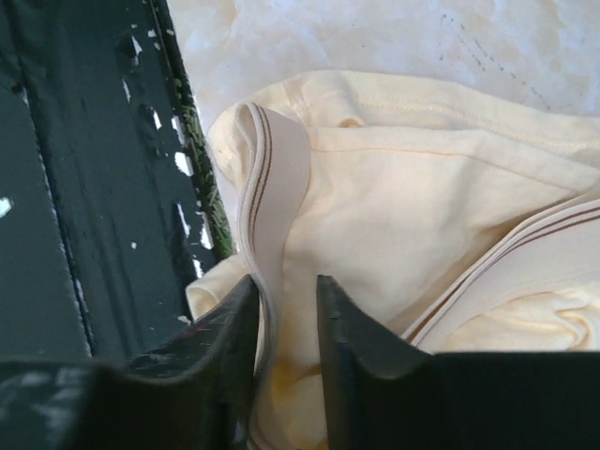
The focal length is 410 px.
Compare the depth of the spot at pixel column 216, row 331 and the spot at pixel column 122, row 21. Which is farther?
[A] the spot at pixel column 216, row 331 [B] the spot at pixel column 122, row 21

B

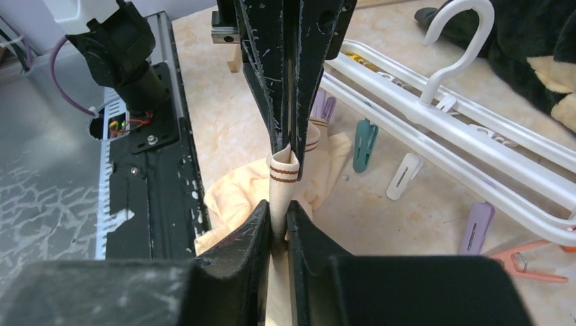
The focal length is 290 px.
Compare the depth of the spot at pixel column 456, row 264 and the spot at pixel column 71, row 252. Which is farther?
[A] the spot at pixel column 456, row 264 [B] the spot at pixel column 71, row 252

B

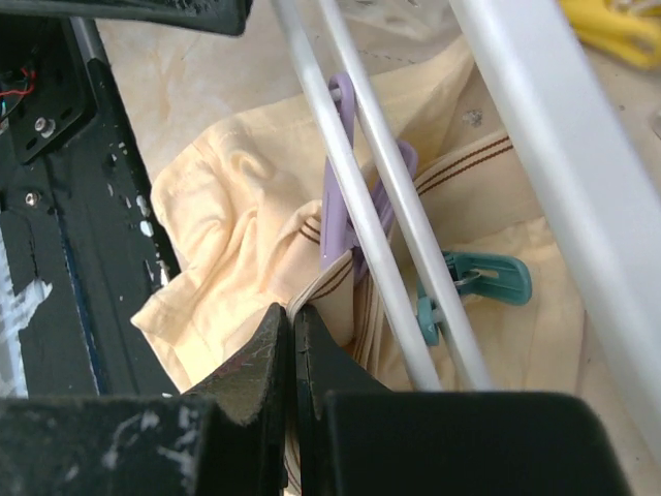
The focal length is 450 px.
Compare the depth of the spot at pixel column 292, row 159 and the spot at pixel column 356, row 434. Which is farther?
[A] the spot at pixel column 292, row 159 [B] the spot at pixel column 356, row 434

A

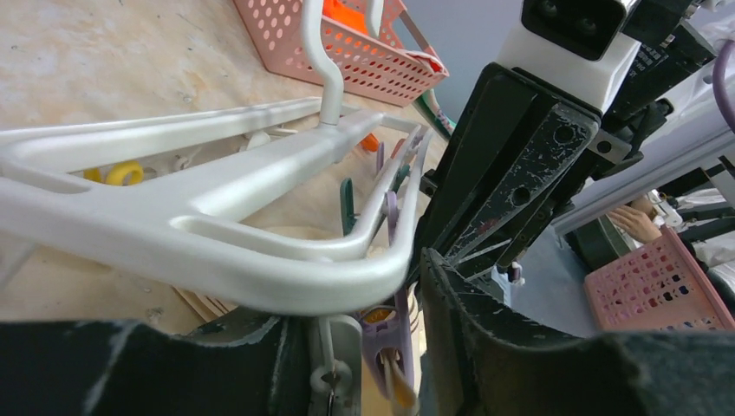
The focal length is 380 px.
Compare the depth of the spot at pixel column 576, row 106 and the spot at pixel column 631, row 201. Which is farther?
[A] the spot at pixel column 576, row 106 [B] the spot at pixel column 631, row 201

B

